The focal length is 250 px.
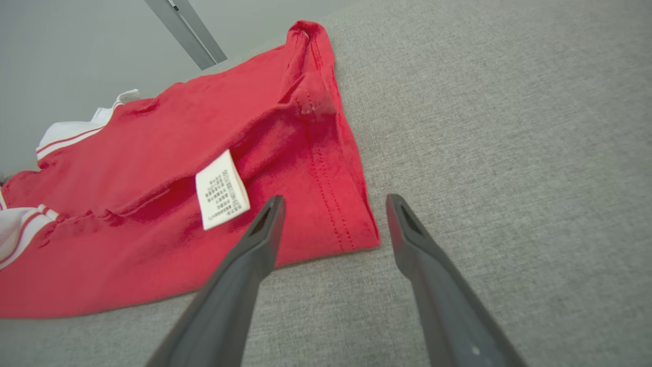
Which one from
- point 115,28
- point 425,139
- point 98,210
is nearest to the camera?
point 425,139

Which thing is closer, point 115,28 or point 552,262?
point 552,262

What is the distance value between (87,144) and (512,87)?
1.379 feet

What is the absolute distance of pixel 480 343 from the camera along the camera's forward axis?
0.054 metres

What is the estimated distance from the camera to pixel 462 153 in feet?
0.447

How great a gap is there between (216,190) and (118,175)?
0.187 meters

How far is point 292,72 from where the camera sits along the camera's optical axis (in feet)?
0.710

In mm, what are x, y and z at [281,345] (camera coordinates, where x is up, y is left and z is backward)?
(-76, 20, -116)

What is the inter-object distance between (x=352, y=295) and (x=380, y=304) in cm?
1.3

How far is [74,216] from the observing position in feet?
0.694

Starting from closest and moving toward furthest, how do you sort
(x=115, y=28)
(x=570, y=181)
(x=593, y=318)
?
1. (x=593, y=318)
2. (x=570, y=181)
3. (x=115, y=28)

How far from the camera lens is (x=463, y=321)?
0.058 m

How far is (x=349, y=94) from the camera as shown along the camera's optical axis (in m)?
0.191

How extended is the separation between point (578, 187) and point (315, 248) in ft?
0.418

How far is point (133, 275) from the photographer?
157 millimetres

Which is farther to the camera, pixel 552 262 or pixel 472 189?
pixel 472 189

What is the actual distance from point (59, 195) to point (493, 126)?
1.284 ft

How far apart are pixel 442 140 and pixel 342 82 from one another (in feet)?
0.315

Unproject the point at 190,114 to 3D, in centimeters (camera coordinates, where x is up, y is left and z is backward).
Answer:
(6.8, 13.8, -25.5)

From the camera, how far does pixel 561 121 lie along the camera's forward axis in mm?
130

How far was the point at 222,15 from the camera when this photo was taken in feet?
1.819

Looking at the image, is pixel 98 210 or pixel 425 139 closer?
pixel 425 139

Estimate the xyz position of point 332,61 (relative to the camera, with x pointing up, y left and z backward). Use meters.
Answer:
(0.104, -0.006, -0.217)
